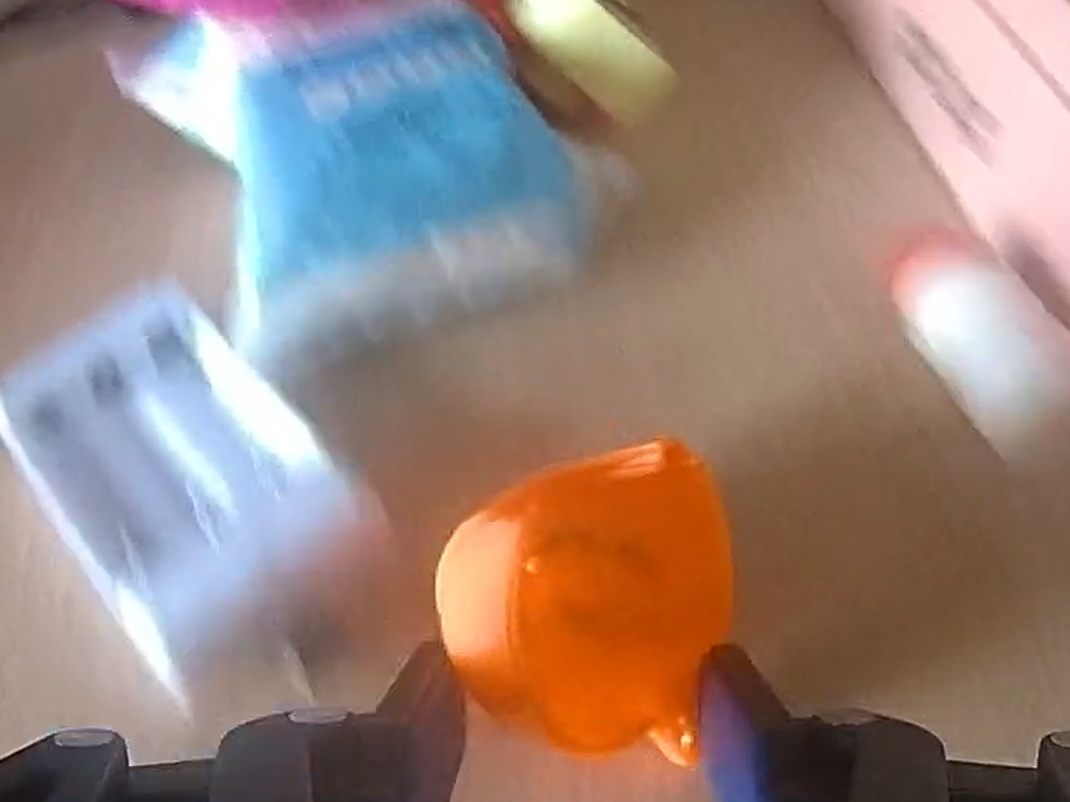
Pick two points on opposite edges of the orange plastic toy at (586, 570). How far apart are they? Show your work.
Physical size ≈ 3.9 cm
Opposite edges: (566, 749), (599, 457)
Size in the image = √((599 - 566)² + (749 - 457)²) = 294 px
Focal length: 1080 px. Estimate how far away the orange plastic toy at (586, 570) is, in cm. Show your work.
Depth = focal length × physical size / size in the image = 1080 × 3.9 / 294 = 14.3 cm
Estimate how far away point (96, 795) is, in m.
0.083
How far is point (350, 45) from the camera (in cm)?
22.0
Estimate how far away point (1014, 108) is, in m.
0.213
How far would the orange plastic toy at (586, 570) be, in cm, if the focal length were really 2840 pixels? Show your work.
Depth = focal length × physical size / size in the image = 2840 × 3.9 / 294 = 37.7 cm
